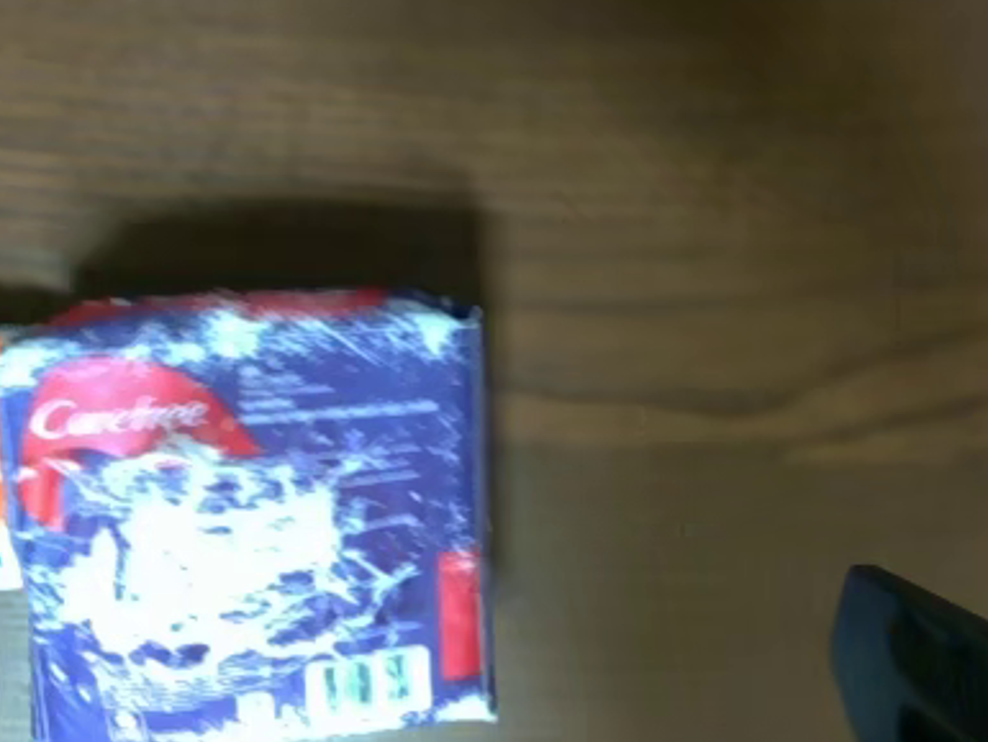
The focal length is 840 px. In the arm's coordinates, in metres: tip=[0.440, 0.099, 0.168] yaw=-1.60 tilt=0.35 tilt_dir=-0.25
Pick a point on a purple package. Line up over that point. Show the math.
Purple package: pixel (239, 445)
Going straight down, the gripper lands at: (355, 455)
Gap right in the picture ≈ -0.028 m
Gap up in the picture ≈ 0.004 m
Picture right, in the arm's axes = (cos(yaw), sin(yaw)) = (cos(-1.60), sin(-1.60)) = (-0.029, -1.000)
Picture up, in the arm's axes = (-sin(yaw), cos(yaw)) = (1.000, -0.029)
Move = gap right × picture right + gap up × picture up = -0.028 × (-0.029, -1.000) + 0.004 × (1.000, -0.029) = (0.005, 0.028) m
Target = tip + move = (0.440, 0.099) + (0.005, 0.028) = (0.445, 0.127) m
Distance to move = √(0.005² + 0.028²) = 0.028 m
Lined up to begin with (within 0.02 m)? 0.028 ≥ 0.02, so no
